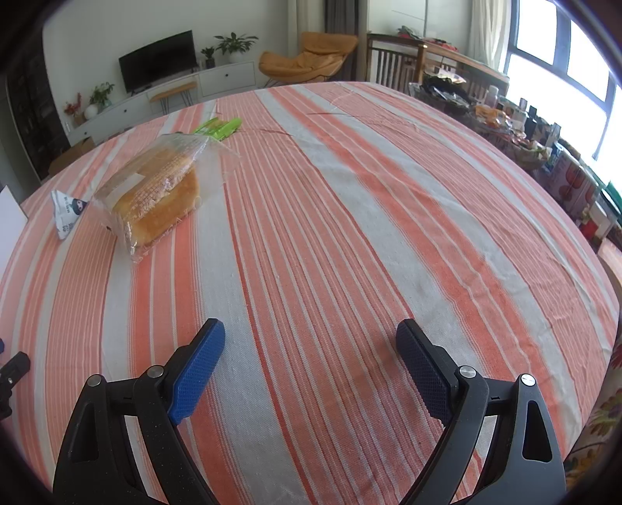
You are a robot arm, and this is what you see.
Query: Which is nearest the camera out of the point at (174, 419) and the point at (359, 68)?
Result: point at (174, 419)
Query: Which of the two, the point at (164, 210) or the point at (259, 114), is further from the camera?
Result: point at (259, 114)
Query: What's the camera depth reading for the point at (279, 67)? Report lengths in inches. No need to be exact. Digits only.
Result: 54
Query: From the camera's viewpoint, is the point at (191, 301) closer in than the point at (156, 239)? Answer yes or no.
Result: yes
